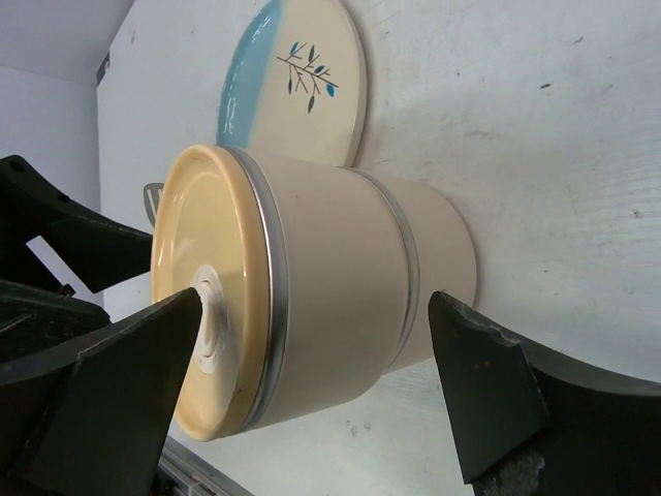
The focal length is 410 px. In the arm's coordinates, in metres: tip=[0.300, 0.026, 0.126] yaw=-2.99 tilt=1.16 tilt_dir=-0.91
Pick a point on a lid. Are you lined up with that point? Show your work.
Lid: pixel (210, 245)
Where the gripper would land if it went straight down: (313, 299)
Offset right in the picture ≈ -0.032 m
Offset up in the picture ≈ 0.019 m
Picture right, in the arm's axes = (cos(yaw), sin(yaw)) = (cos(-2.99), sin(-2.99)) = (-0.989, -0.151)
Picture up, in the arm's axes = (-sin(yaw), cos(yaw)) = (0.151, -0.989)
Move = offset right · picture right + offset up · picture up = -0.032 · (-0.989, -0.151) + 0.019 · (0.151, -0.989) = (0.035, -0.014) m
Goal = tip + move = (0.300, 0.026) + (0.035, -0.014) = (0.335, 0.012) m
Distance to move = √(0.035² + (-0.014)²) = 0.038 m
Lined up (within 0.02 m)? 0.038 ≥ 0.02, so no
